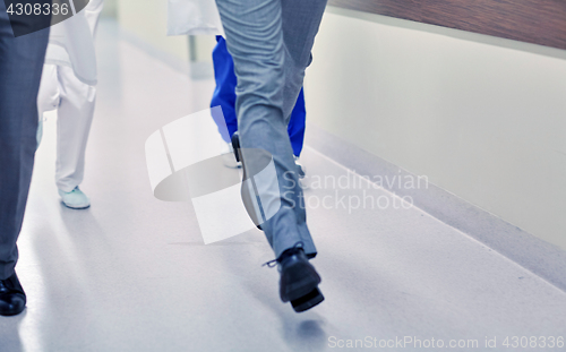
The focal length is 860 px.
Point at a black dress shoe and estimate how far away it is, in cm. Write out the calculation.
Pixel: (298, 280)
Edge pixels: (289, 249), (307, 309)
Span in pixels = √((307 − 289)² + (309 − 249)²) = 63 px
Real span ≈ 16.1 cm
Distance = focal length × real span / span in pixels = 860 × 16.1 / 63 = 219.8 cm
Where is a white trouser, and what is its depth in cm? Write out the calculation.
Pixel: (68, 120)
Edge pixels: (62, 66), (74, 188)
Span in pixels = √((74 − 62)² + (188 − 66)²) = 123 px
Real span ≈ 42.0 cm
Distance = focal length × real span / span in pixels = 860 × 42.0 / 123 = 293.7 cm
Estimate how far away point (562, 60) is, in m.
2.475
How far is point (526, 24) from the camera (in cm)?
252.1
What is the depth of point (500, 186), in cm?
272.6
